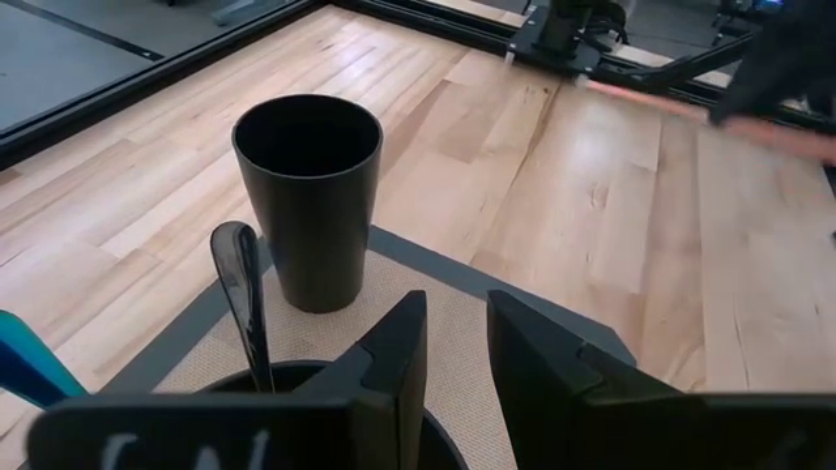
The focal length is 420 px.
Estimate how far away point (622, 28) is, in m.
0.716
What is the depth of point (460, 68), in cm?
59.2
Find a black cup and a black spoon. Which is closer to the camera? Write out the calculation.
Black cup: at (310, 196), depth ≈ 20.9 cm
Black spoon: at (241, 294), depth ≈ 18.6 cm
Depths: 18.6 < 20.9
Closer to the camera: black spoon
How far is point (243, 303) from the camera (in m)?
0.185
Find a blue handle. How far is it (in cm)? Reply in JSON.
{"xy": [28, 363], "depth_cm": 15.0}
